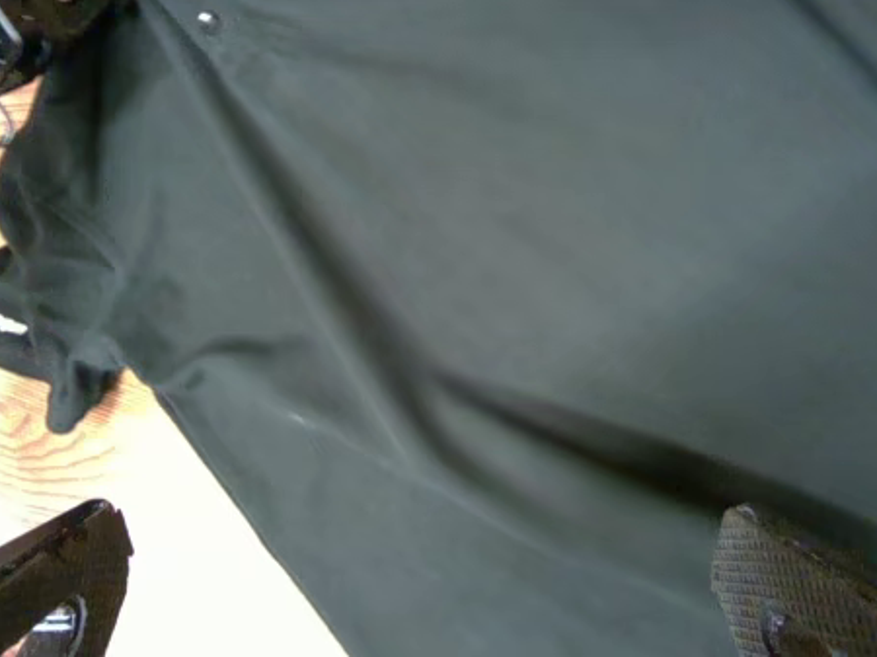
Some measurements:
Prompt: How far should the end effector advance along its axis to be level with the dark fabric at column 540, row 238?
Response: 177 mm

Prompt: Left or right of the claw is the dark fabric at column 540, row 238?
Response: Right

